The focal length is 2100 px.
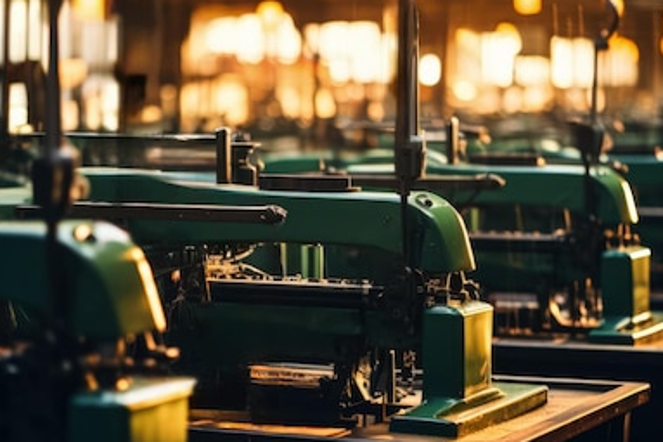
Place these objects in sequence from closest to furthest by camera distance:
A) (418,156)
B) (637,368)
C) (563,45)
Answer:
(418,156), (637,368), (563,45)

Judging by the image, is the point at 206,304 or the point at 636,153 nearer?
the point at 206,304

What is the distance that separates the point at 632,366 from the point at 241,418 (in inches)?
53.8

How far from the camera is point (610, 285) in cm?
563

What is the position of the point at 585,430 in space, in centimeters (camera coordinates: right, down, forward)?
(54, 45, 451)

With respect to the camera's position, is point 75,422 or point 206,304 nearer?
point 75,422

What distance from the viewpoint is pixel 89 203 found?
422 cm

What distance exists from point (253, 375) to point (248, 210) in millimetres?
512

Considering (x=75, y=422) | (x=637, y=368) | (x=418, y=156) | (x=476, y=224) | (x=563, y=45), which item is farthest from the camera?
(x=563, y=45)

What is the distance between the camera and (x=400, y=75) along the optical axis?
413 cm

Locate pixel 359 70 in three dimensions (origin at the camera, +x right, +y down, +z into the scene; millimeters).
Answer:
(260, -1414, 19753)

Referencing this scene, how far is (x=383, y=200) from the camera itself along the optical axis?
436 cm

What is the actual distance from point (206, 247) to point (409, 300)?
1.56 feet

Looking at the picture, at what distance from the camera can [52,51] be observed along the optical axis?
10.0ft

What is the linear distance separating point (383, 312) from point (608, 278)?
1454 millimetres

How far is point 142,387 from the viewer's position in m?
2.99

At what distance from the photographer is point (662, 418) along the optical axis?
17.6 ft

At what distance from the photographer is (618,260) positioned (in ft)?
18.5

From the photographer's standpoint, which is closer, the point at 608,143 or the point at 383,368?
the point at 383,368

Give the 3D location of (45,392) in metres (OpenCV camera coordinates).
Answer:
(-0.40, 0.24, 2.95)

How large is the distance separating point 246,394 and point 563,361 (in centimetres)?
121

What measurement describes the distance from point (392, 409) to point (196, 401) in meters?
0.44

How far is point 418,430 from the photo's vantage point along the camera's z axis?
4158mm
